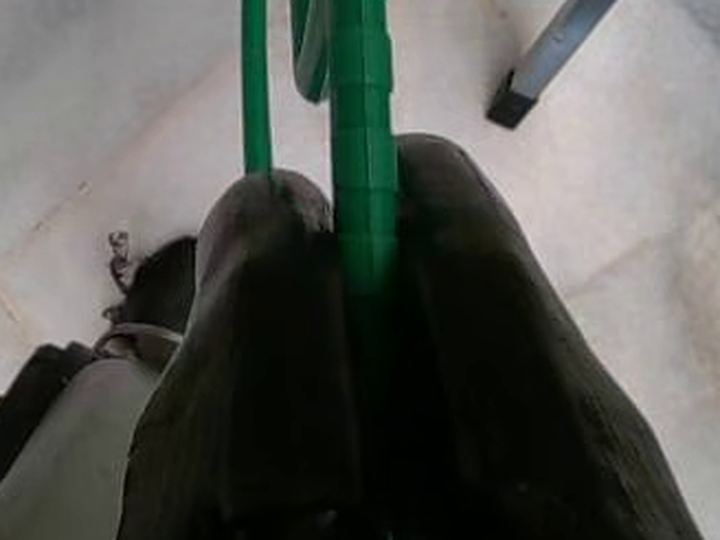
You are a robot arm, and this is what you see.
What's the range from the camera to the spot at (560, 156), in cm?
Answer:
That's 62.7 cm.
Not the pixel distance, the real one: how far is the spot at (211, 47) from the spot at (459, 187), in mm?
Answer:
533 mm or so.
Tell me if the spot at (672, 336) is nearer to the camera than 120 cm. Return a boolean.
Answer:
True
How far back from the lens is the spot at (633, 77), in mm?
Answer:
Estimated at 628 mm.
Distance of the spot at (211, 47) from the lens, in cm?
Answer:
Looks like 58.0 cm.
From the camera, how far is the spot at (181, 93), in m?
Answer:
0.583 m from the camera.
